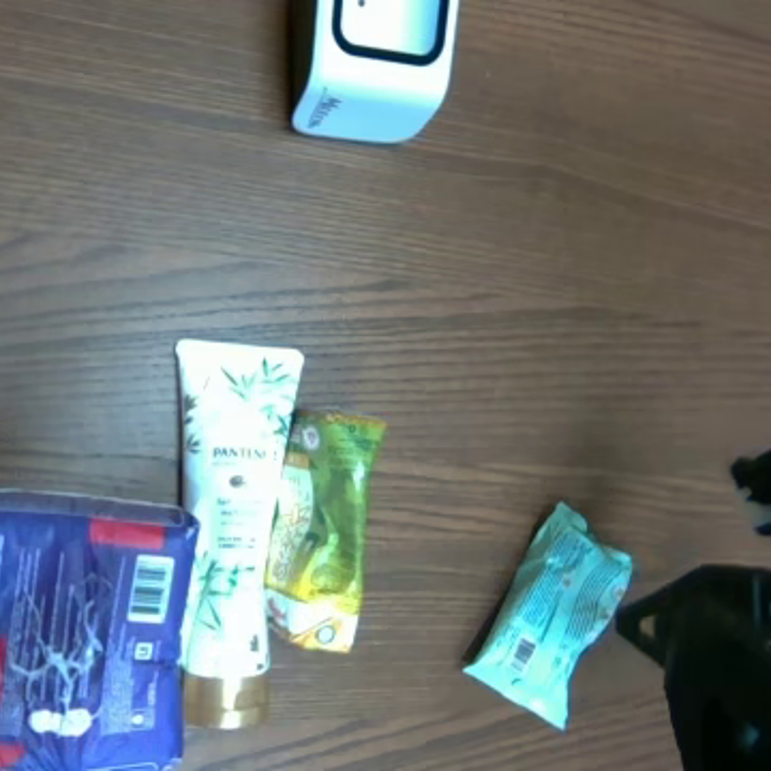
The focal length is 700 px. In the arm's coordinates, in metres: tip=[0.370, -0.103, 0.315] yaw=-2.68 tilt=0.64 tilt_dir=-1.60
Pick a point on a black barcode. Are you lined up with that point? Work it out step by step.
Black barcode: at (153, 575)
Going straight down, the gripper lands at: (109, 503)
Offset right in the image ≈ 0.022 m
Offset up in the image ≈ -0.035 m
Image right, in the arm's axes = (cos(yaw), sin(yaw)) = (cos(-2.68), sin(-2.68)) = (-0.895, -0.445)
Image up, in the arm's axes = (-sin(yaw), cos(yaw)) = (0.445, -0.895)
Move = offset right · image right + offset up · image up = 0.022 · (-0.895, -0.445) + (-0.035) · (0.445, -0.895) = (-0.035, 0.022) m
Goal = tip + move = (0.370, -0.103) + (-0.035, 0.022) = (0.335, -0.081) m
Distance to move = √((-0.035)² + 0.022²) = 0.041 m
Lined up (within 0.02 m)? 0.041 ≥ 0.02, so no
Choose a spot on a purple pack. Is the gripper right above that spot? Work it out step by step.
Purple pack: at (63, 587)
Going straight down, the gripper lands at: (109, 503)
Offset right in the image ≈ -0.022 m
Offset up in the image ≈ -0.039 m
Image right, in the arm's axes = (cos(yaw), sin(yaw)) = (cos(-2.68), sin(-2.68)) = (-0.895, -0.445)
Image up, in the arm's axes = (-sin(yaw), cos(yaw)) = (0.445, -0.895)
Move = offset right · image right + offset up · image up = -0.022 · (-0.895, -0.445) + (-0.039) · (0.445, -0.895) = (0.002, 0.045) m
Goal = tip + move = (0.370, -0.103) + (0.002, 0.045) = (0.372, -0.058) m
Distance to move = √(0.002² + 0.045²) = 0.045 m
Lined up (within 0.02 m)? 0.045 ≥ 0.02, so no
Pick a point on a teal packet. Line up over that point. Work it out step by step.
Teal packet: at (568, 590)
Going straight down, the gripper lands at: (109, 503)
Offset right in the image ≈ 0.301 m
Offset up in the image ≈ -0.062 m
Image right, in the arm's axes = (cos(yaw), sin(yaw)) = (cos(-2.68), sin(-2.68)) = (-0.895, -0.445)
Image up, in the arm's axes = (-sin(yaw), cos(yaw)) = (0.445, -0.895)
Move = offset right · image right + offset up · image up = 0.301 · (-0.895, -0.445) + (-0.062) · (0.445, -0.895) = (-0.297, -0.078) m
Goal = tip + move = (0.370, -0.103) + (-0.297, -0.078) = (0.073, -0.181) m
Distance to move = √((-0.297)² + (-0.078)²) = 0.307 m
Lined up already (within 0.02 m)? 0.307 ≥ 0.02, so no
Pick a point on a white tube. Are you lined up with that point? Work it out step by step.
White tube: at (238, 378)
Going straight down, the gripper lands at: (109, 503)
Offset right in the image ≈ 0.074 m
Offset up in the image ≈ 0.072 m
Image right, in the arm's axes = (cos(yaw), sin(yaw)) = (cos(-2.68), sin(-2.68)) = (-0.895, -0.445)
Image up, in the arm's axes = (-sin(yaw), cos(yaw)) = (0.445, -0.895)
Move = offset right · image right + offset up · image up = 0.074 · (-0.895, -0.445) + 0.072 · (0.445, -0.895) = (-0.034, -0.097) m
Goal = tip + move = (0.370, -0.103) + (-0.034, -0.097) = (0.336, -0.200) m
Distance to move = √((-0.034)² + (-0.097)²) = 0.103 m
Lined up (within 0.02 m)? 0.103 ≥ 0.02, so no
